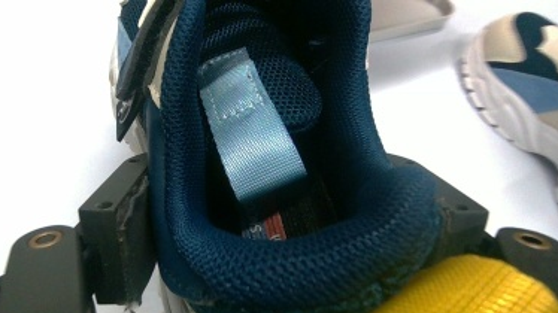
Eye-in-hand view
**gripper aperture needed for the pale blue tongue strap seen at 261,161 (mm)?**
17 millimetres.

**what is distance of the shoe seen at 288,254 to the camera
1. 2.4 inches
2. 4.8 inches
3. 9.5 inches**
1.

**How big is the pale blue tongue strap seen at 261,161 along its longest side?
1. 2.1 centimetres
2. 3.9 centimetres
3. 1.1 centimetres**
2.

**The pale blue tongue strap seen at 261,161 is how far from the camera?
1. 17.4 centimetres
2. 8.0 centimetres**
2.

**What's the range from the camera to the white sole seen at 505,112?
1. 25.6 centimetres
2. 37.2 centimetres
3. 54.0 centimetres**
1.

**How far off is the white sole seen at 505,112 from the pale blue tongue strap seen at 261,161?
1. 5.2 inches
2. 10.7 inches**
2.

